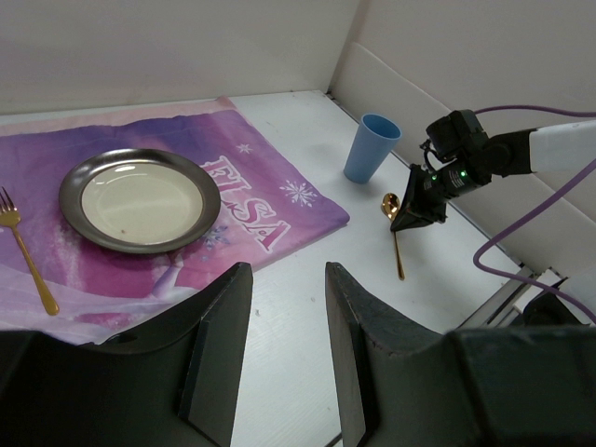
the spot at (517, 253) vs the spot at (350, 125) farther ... the spot at (350, 125)
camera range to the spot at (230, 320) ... 4.2 in
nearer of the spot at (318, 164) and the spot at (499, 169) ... the spot at (499, 169)
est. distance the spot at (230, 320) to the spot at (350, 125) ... 35.9 in
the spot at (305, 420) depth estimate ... 16.8 in
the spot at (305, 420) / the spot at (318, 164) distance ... 20.2 in
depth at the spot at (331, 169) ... 31.0 in
